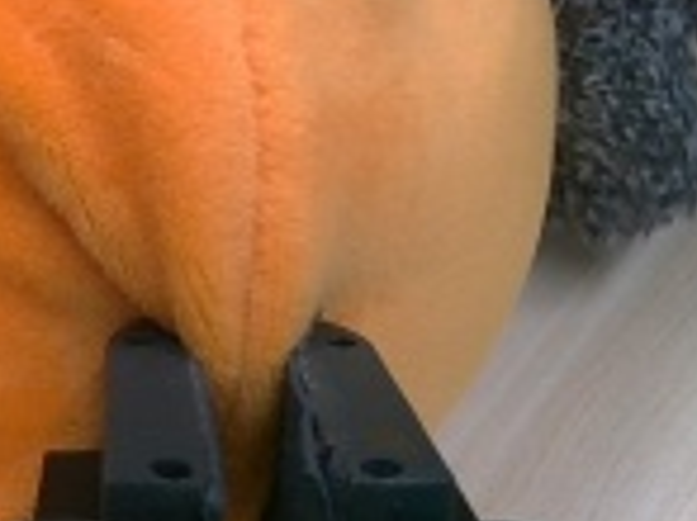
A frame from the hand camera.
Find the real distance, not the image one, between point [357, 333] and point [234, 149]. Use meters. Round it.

Straight line: 0.02 meters.

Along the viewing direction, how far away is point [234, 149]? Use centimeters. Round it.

I'd estimate 8 centimeters.

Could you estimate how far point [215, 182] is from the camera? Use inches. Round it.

That's 3 inches.

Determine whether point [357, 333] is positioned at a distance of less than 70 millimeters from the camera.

No

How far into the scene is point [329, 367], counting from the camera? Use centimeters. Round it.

That's 9 centimeters.

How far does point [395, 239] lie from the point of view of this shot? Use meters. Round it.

0.10 meters from the camera.

